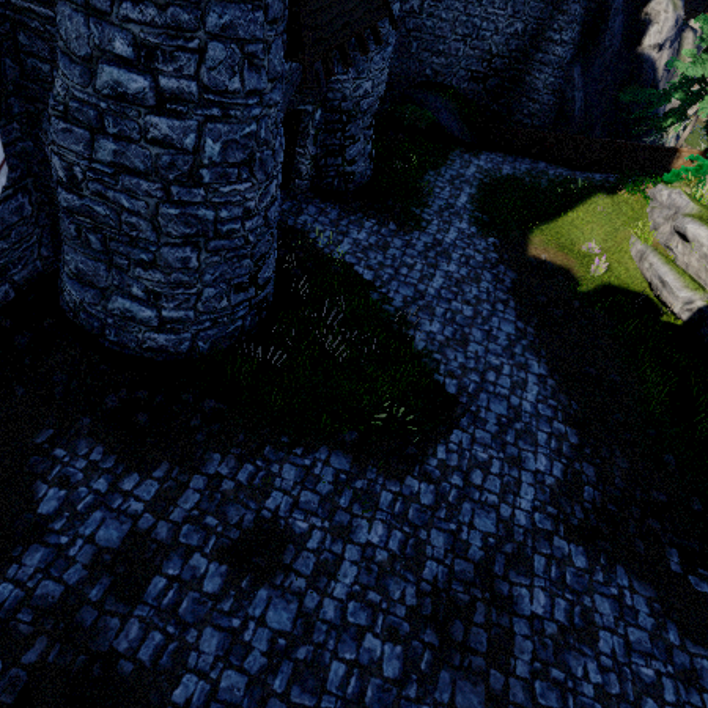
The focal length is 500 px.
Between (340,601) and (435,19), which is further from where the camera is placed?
(435,19)

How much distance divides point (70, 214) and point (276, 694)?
816cm

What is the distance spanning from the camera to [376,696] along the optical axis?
281 inches

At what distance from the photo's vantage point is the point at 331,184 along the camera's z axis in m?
15.9

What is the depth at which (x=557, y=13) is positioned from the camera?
20.7 metres

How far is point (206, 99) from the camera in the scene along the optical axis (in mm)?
6991

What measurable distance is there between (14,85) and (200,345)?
215 inches

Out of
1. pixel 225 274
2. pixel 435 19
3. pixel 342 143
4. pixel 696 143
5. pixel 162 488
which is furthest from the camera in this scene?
pixel 696 143

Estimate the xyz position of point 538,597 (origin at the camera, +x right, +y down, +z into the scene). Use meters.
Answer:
(2.97, 3.88, 8.62)

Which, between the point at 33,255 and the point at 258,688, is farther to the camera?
the point at 33,255

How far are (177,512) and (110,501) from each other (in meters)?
1.03

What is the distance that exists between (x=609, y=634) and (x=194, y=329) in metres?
8.67

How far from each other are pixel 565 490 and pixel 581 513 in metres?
0.48

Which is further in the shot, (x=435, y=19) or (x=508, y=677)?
(x=435, y=19)

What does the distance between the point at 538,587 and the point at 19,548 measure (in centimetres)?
799

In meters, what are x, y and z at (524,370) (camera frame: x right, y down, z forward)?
(4.03, 0.34, 12.20)

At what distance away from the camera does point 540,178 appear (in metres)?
19.8

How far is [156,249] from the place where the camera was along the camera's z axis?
841cm

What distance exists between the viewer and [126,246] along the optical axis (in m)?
8.53

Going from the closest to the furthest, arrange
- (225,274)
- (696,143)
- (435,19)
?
(225,274) → (435,19) → (696,143)

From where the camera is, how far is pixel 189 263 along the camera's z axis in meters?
8.72

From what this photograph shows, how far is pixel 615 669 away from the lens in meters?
8.01

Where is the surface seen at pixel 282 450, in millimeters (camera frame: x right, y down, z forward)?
(-1314, 1718, 9273)
